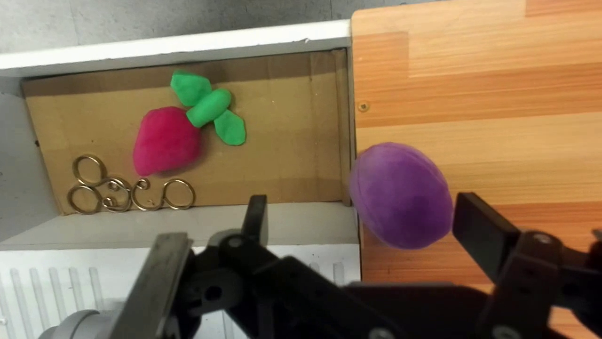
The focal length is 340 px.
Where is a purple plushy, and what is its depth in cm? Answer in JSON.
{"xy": [400, 195], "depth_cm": 21.3}
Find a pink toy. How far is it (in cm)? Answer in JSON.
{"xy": [167, 141], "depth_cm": 32.5}
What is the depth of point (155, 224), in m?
0.361
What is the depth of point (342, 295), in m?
0.083
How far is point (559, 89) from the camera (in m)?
0.229
